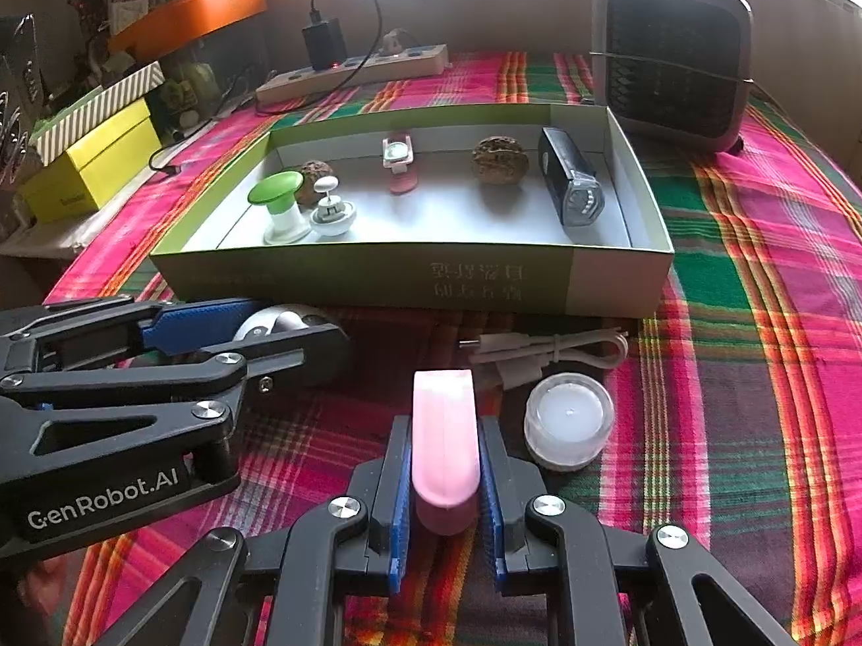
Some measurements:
[INFO] breadth of the pink clip: 17 mm
[INFO] closer to viewer the power strip vs the pink clip: The pink clip
